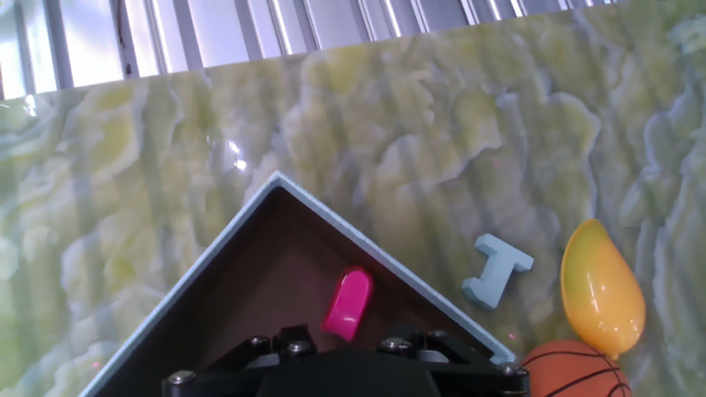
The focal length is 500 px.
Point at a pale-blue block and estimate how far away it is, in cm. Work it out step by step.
Location: (498, 270)
Opposite edges: (476, 302), (509, 244)
Span in the image = √((509 - 476)² + (302 - 244)²) = 67 px
Real span ≈ 4.2 cm
Distance = focal length × real span / span in the image = 500 × 4.2 / 67 = 31.3 cm
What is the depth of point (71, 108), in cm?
30.6
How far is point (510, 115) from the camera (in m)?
0.349
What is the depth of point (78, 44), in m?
0.320
